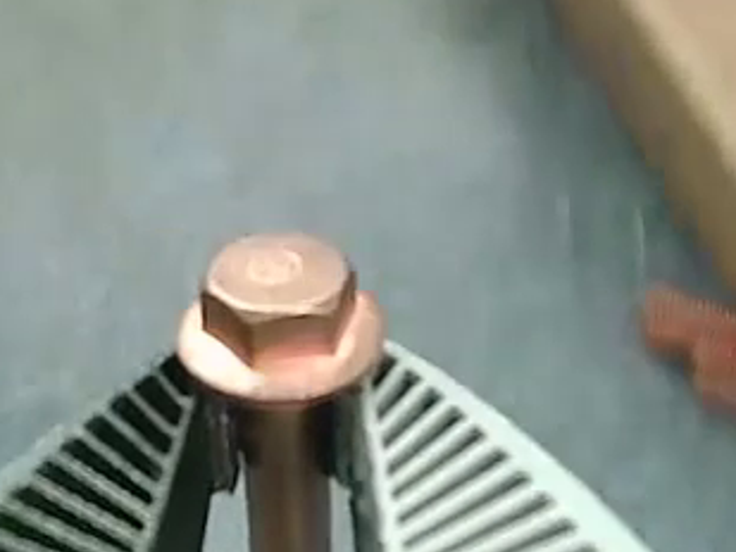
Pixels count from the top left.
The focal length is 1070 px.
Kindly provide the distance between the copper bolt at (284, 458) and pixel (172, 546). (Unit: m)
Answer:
0.019 meters
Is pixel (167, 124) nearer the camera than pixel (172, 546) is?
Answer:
No
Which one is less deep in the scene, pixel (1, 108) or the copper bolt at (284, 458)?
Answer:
The copper bolt at (284, 458)
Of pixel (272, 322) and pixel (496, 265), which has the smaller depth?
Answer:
Pixel (272, 322)
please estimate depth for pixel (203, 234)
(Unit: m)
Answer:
0.296 meters
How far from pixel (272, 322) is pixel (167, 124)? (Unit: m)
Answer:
0.214 meters
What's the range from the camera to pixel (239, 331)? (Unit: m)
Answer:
0.112 meters
